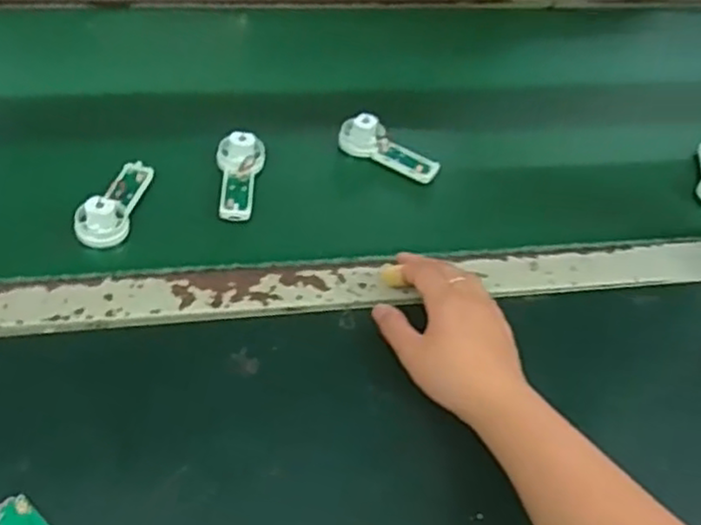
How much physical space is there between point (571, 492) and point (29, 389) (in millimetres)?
319

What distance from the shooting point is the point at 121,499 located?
1.223ft

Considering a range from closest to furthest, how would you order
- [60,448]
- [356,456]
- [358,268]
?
[60,448]
[356,456]
[358,268]

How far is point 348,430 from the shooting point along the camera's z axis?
43.3cm

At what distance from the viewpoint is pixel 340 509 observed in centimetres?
40.1

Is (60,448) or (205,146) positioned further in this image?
(205,146)

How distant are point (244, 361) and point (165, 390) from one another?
2.24 inches

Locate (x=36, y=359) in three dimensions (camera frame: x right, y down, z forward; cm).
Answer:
(-20.8, 6.4, 42.8)

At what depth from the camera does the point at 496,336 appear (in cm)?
46.2

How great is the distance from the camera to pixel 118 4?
743 mm

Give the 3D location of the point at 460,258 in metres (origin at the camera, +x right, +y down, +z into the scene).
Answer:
(0.084, -0.002, 0.571)

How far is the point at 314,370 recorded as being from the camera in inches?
18.11

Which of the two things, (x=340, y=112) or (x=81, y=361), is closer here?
(x=81, y=361)

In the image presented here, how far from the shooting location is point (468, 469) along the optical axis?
42.8 centimetres

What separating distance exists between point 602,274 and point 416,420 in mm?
212

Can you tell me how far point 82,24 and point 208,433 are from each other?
59.1cm

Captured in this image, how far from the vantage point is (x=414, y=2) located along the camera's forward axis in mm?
863

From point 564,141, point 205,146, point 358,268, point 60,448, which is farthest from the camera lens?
point 564,141

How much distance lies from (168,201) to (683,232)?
0.43m

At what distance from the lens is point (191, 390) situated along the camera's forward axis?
16.99 inches

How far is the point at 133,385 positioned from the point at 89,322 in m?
0.07

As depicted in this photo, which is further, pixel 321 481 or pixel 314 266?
pixel 314 266

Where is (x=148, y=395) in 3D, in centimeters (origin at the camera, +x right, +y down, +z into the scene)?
(-13.0, 8.5, 42.1)
